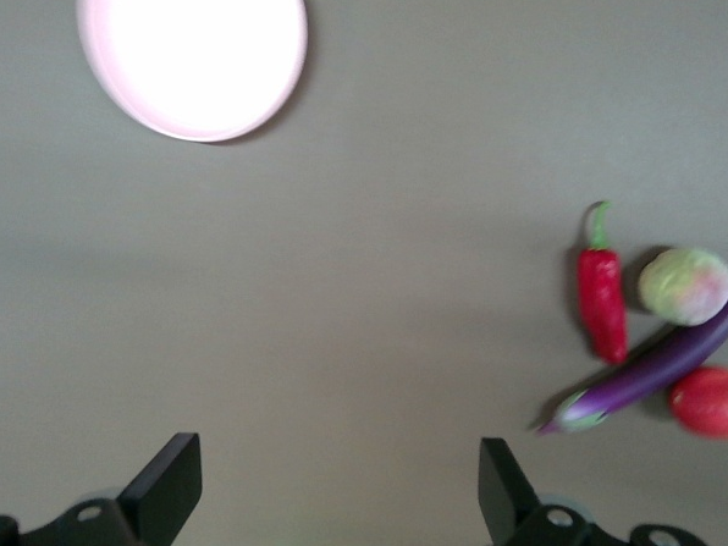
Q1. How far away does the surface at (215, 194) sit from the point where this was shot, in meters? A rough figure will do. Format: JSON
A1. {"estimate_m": 0.49}

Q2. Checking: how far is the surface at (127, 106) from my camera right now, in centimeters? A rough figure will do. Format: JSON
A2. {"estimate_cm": 44}

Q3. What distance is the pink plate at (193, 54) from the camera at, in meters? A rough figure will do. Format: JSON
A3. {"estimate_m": 0.45}

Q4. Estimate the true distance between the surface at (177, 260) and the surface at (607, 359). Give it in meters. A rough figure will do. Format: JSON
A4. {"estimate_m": 0.47}

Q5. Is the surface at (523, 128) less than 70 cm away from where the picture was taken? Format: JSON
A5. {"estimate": true}

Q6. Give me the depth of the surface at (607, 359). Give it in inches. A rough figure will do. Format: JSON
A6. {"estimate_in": 20}

